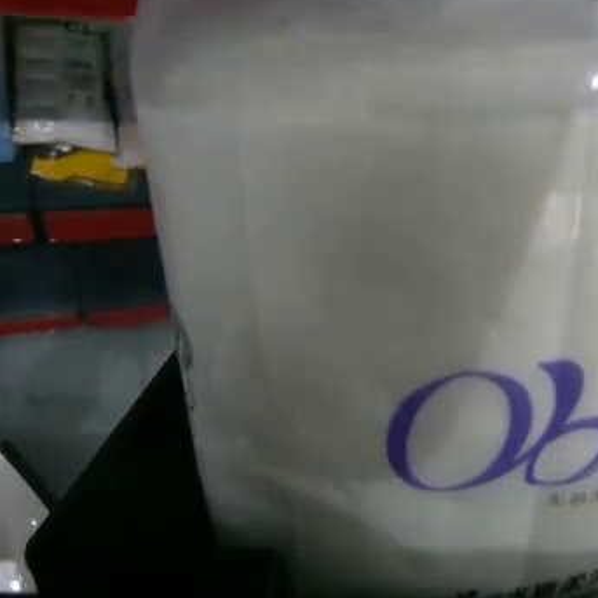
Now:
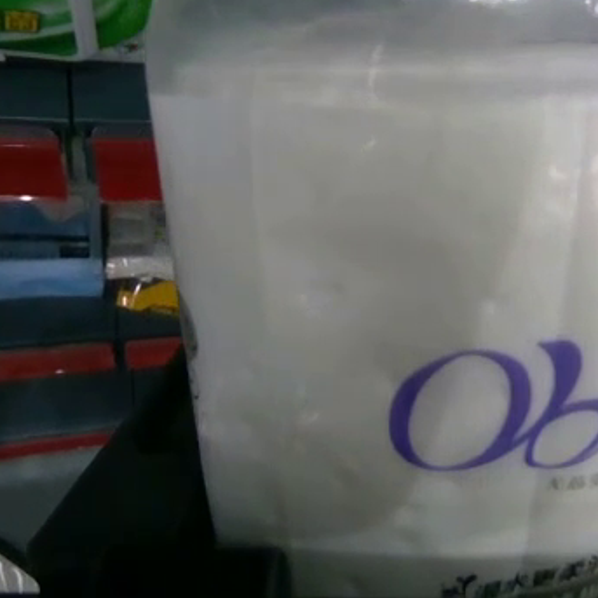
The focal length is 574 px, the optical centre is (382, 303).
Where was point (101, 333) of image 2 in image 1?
[17, 202]
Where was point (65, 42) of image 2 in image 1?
out of view
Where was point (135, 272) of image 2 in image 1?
[47, 138]
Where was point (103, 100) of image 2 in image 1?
out of view
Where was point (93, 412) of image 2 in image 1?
[35, 297]
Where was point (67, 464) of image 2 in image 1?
[13, 350]
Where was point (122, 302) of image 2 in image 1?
[38, 170]
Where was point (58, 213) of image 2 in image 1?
out of view
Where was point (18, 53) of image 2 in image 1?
out of view
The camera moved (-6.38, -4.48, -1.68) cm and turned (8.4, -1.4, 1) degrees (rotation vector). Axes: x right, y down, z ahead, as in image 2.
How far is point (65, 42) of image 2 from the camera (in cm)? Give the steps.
Same point in image 1: out of view, so can't triangulate
Depth by eye ~ 29.0 cm
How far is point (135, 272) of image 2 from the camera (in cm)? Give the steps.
Same point in image 1: (47, 138)
Lens distortion: small
With the camera's turn undone = (47, 138) rotated by (-8.4, 1.4, -1) degrees = (73, 233)
Disparity in x = 73 - 135 = -62 px
Pixels from centre = 73 - 382 = -309 px
Depth = (focal length * move right - pixels from centre * move ahead) / disparity = (574 * (-6.38) - (-309) * (-1.68)) / (-62) = (-3662.12 - 519.12) / (-62) = -4181.24 / (-62) = 67.4 cm
